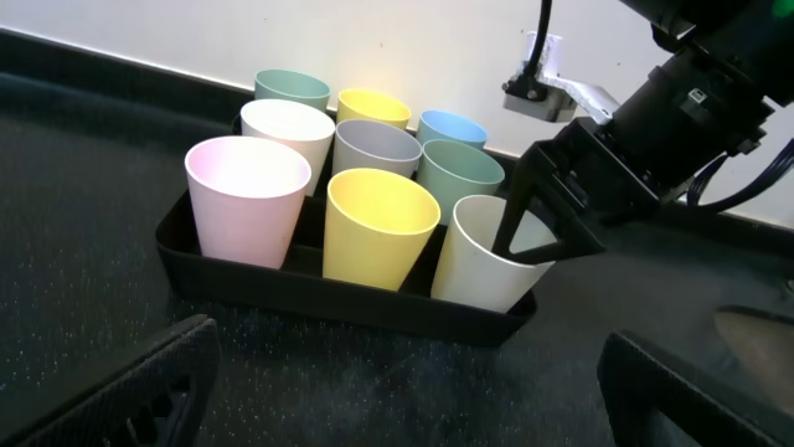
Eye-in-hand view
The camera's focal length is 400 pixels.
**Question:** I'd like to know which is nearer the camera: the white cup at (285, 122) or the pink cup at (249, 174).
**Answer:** Going with the pink cup.

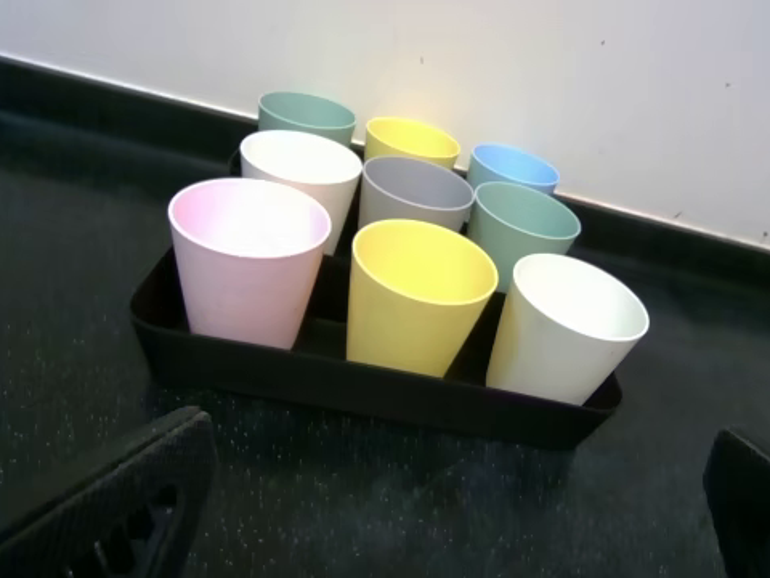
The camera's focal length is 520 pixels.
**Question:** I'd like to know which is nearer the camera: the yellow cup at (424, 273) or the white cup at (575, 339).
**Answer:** Going with the white cup.

